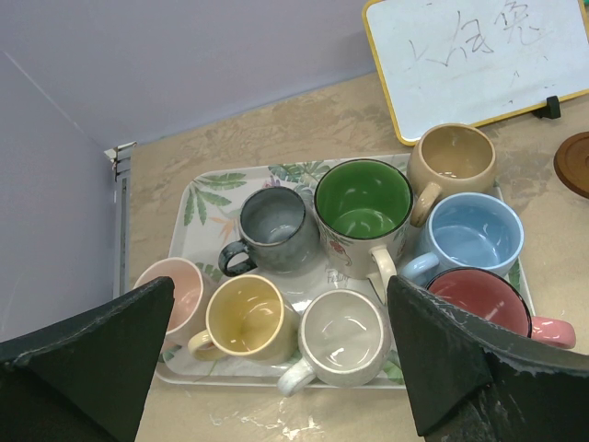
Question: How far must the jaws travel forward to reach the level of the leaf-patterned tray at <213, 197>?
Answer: 32.2 cm ahead.

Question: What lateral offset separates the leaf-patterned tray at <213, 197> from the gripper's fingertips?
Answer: Something like 12.1 cm to the left.

